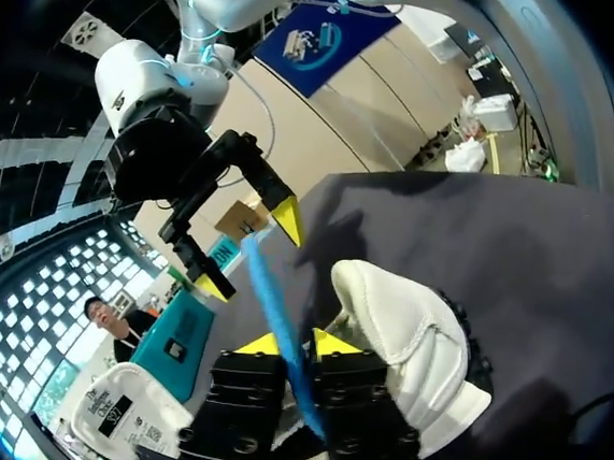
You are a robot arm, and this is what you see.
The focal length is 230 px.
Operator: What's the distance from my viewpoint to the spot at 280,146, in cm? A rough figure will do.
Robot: 195 centimeters.
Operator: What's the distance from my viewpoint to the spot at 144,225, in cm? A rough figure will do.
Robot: 214 centimeters.
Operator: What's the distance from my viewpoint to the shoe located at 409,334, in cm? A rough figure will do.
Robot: 7 centimeters.
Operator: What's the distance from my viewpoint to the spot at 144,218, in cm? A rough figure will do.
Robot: 212 centimeters.
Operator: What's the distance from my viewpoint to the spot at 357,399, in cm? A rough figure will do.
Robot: 6 centimeters.
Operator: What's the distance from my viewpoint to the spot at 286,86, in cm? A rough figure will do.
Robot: 175 centimeters.
